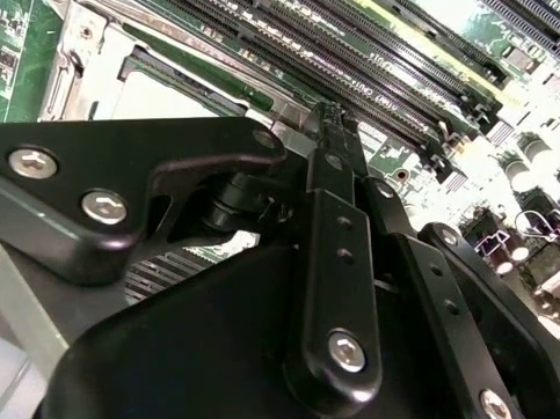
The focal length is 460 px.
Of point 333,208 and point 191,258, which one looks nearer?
point 333,208

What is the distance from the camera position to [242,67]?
15.1 cm

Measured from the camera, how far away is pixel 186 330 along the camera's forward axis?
0.067 m

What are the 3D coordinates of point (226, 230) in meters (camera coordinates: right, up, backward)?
(-0.013, -0.005, -0.116)

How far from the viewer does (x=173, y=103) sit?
0.154 meters

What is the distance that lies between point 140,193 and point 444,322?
6.0cm

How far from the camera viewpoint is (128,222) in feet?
0.246

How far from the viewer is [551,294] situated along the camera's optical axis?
174mm

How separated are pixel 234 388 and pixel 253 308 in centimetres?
1.6

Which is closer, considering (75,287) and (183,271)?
(75,287)

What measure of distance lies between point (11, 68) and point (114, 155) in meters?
0.103

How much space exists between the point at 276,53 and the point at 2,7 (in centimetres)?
8.9

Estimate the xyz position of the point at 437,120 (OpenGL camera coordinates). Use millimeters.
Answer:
(53, 30, -152)

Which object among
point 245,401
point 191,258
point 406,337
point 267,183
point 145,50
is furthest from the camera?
point 191,258

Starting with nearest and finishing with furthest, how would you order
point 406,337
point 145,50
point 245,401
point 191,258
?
point 245,401 → point 406,337 → point 145,50 → point 191,258

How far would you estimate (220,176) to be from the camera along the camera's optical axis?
11.1cm

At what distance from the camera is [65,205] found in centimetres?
7.2

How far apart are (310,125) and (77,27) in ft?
0.259

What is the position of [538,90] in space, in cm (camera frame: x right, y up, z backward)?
(8.4, 3.9, -14.7)

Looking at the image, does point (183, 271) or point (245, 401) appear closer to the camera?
point (245, 401)

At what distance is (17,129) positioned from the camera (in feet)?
0.261

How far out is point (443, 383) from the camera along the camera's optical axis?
7.5cm
